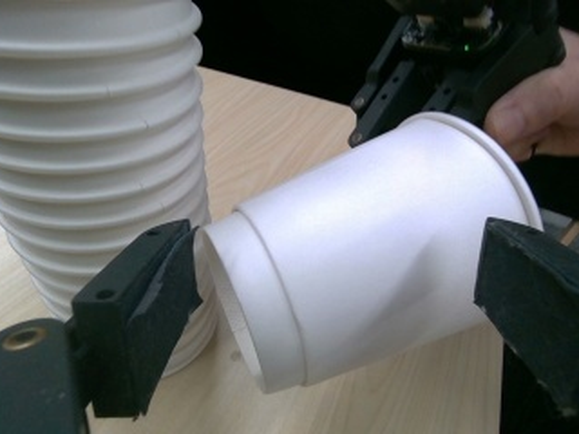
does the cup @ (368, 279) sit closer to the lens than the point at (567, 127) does yes
